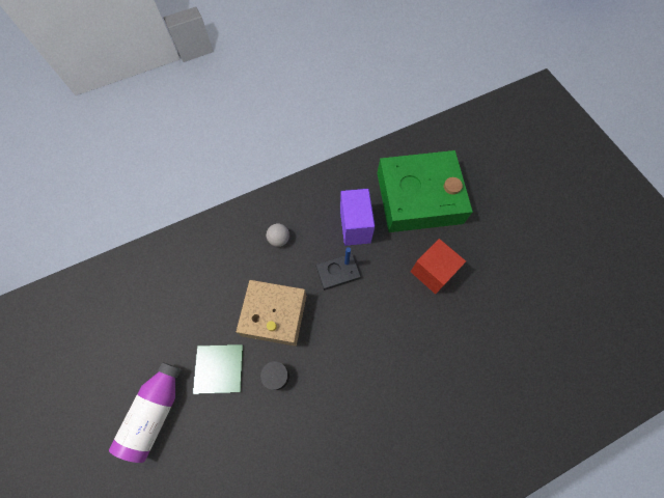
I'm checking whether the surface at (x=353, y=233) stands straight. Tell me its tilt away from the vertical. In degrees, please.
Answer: 1°.
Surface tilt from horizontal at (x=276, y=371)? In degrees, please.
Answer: 0°.
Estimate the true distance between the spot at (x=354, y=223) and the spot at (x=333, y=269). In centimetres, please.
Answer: 9.4 cm.
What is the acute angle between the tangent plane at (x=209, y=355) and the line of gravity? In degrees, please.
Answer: 90°.
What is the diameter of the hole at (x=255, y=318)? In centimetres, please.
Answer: 1.3 cm.
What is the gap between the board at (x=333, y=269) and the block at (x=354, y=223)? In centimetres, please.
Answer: 2.0 cm.
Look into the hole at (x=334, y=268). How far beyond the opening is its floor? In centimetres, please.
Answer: 0.8 cm.
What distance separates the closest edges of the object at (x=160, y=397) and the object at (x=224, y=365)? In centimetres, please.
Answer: 2.2 cm.
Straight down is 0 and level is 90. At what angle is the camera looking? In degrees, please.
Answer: 21°.
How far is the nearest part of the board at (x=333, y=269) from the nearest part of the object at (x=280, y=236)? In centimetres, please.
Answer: 6.4 cm.
